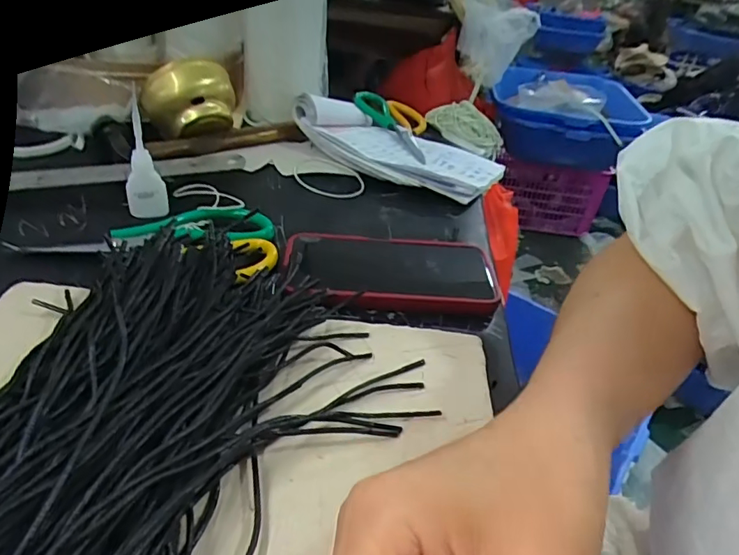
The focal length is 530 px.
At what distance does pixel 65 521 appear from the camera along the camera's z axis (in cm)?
19.0

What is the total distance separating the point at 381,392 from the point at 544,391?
115 mm

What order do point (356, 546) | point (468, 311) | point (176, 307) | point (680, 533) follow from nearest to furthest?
point (356, 546) < point (680, 533) < point (176, 307) < point (468, 311)

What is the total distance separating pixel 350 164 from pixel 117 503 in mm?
438

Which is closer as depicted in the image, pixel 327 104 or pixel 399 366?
pixel 399 366

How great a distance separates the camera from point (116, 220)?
0.462 m

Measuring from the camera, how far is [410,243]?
447 mm

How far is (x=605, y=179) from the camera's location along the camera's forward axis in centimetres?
228.5

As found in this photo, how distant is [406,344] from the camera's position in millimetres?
329

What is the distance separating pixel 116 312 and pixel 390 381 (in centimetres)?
14.8

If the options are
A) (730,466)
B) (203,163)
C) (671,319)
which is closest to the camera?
(730,466)

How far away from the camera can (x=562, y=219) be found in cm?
239.9

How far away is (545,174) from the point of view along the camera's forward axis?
2290mm

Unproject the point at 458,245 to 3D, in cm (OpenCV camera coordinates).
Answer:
(7.6, -2.7, 45.4)

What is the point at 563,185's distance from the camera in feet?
7.447

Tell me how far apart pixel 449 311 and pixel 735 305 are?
18.3 centimetres

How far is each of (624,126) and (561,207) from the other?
0.409 metres

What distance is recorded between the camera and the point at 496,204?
767mm

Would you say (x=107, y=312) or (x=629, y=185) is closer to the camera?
(x=107, y=312)

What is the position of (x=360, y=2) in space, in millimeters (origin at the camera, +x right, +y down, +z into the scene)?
(-27, -839, 1612)

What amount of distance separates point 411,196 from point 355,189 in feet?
0.190

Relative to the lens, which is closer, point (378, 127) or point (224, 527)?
point (224, 527)

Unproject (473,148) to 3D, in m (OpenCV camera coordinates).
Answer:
(0.137, -0.172, 0.702)
